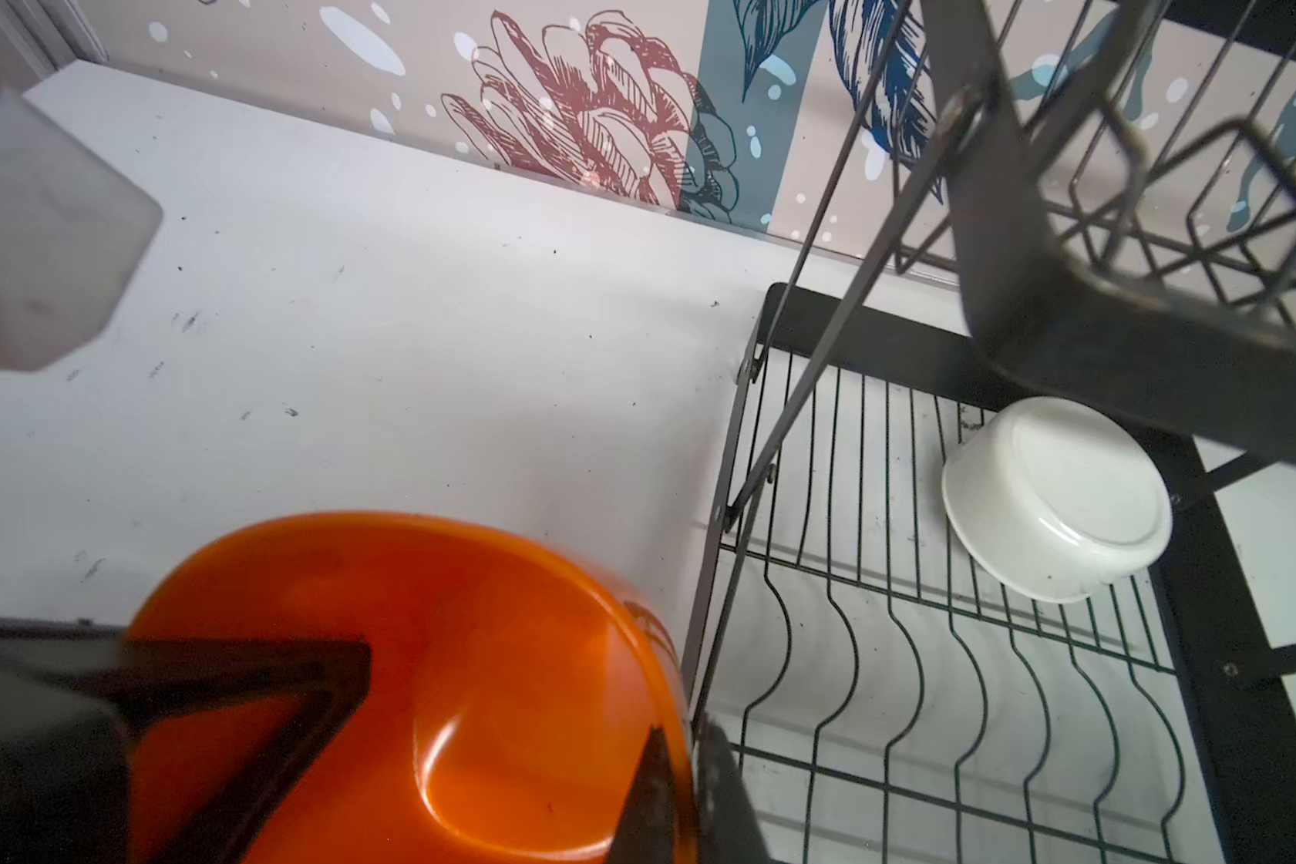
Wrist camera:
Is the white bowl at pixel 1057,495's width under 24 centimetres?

Yep

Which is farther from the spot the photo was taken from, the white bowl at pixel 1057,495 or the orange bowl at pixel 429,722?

The white bowl

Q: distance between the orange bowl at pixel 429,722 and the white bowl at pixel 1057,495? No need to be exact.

About 30 centimetres

